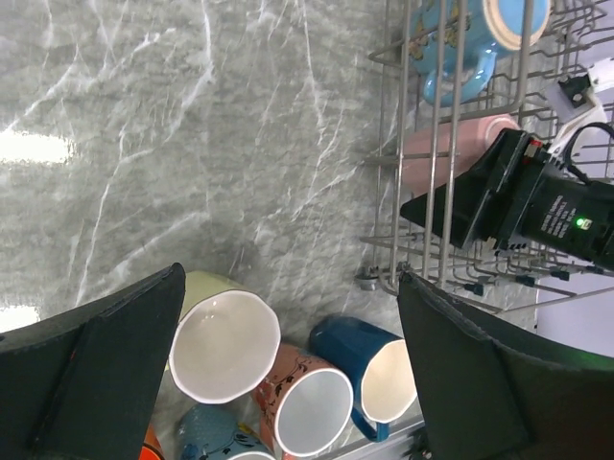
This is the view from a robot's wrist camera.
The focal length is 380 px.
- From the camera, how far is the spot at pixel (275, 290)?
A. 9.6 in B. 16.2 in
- B
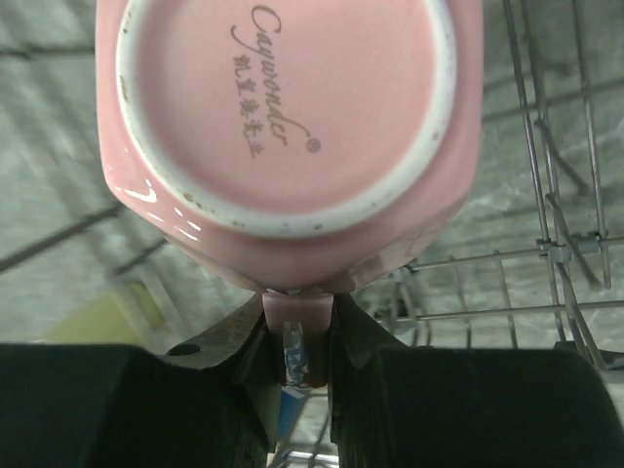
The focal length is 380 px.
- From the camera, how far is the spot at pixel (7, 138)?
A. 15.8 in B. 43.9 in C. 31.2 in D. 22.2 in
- A
